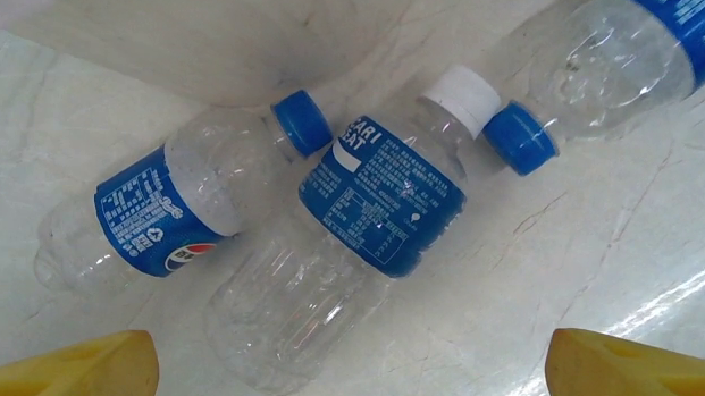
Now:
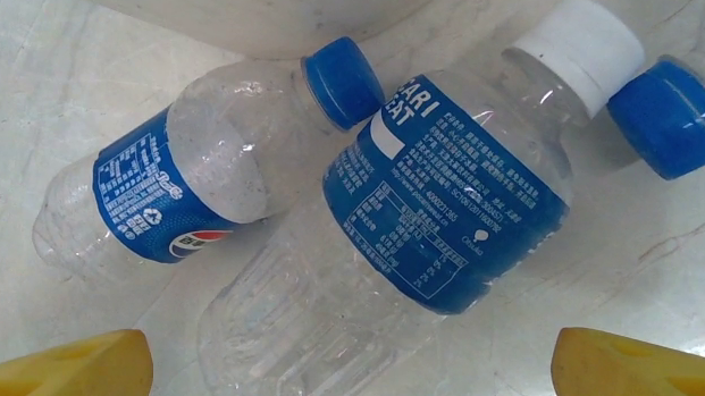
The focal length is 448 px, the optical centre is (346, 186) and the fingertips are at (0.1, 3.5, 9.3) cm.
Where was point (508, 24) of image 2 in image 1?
[414, 78]
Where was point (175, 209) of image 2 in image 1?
[175, 226]
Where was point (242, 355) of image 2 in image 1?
[249, 327]
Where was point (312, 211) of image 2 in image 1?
[294, 215]
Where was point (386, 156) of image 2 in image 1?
[348, 170]
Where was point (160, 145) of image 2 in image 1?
[162, 176]
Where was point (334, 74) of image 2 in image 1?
[298, 116]
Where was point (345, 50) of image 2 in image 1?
[304, 99]
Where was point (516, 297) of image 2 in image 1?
[438, 270]
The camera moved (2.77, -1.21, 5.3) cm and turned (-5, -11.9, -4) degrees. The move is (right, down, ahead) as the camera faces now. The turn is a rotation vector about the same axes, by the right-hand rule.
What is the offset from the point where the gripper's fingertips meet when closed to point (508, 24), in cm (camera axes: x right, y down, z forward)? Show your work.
Same point in image 1: (414, 78)
Lens distortion: small, but the point shifts too little to triangulate reliably
Estimated depth ≈ 16.6 cm
Right of the camera = (x - centre x) · depth / focal length = (508 - 346) · 16.6 / 448 = 6.0 cm
Down from the camera = (y - centre y) · depth / focal length = (24 - 186) · 16.6 / 448 = -6.0 cm
Offset = (right, down, depth) - fingertips = (6.0, -6.0, 16.6) - (0.1, 3.5, 9.3) = (5.9, -9.5, 7.3) cm
Between the fingers? no
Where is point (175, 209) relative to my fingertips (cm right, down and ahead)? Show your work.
Same point in image 1: (175, 226)
Lens distortion: small
Without the rotation = (175, 226) rotated by (5, 11.9, 4) degrees = (275, 177)
Disparity in x = 275 - 175 = 100 px
Pixels from centre = 275 - 346 = -71 px
Depth = (focal length · move right - pixels from centre · move ahead) / disparity = (448 · 2.77 - (-71) · 5.3) / 100 = (1240.96 - (-376.3)) / 100 = 1617.26 / 100 = 16.2 cm
Right of the camera = (x - centre x) · depth / focal length = (175 - 346) · 16.2 / 448 = -6.2 cm
Down from the camera = (y - centre y) · depth / focal length = (209 - 186) · 16.2 / 448 = 0.8 cm
Offset = (right, down, depth) - fingertips = (-6.2, 0.8, 16.2) - (0.1, 3.5, 9.3) = (-6.3, -2.7, 6.9) cm
Between the fingers? no
